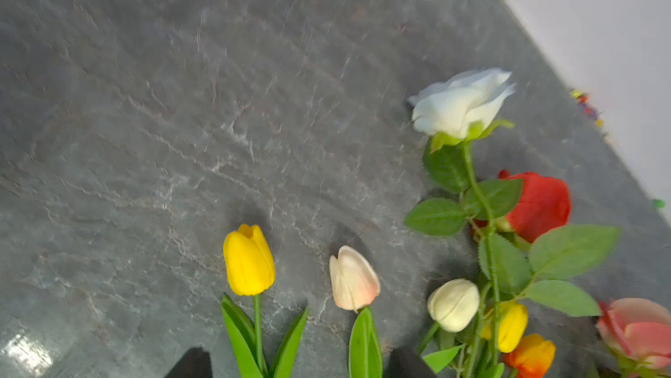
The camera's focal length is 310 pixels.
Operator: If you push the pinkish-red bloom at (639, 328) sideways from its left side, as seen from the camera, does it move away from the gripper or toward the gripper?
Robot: away from the gripper
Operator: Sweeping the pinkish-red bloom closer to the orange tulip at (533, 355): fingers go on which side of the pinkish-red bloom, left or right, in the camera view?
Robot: right
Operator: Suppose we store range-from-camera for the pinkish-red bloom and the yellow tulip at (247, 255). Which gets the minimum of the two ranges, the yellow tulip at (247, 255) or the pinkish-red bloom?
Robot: the yellow tulip
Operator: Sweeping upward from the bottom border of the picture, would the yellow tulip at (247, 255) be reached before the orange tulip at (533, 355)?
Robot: no
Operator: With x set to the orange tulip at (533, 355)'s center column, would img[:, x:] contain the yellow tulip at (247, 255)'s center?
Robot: no
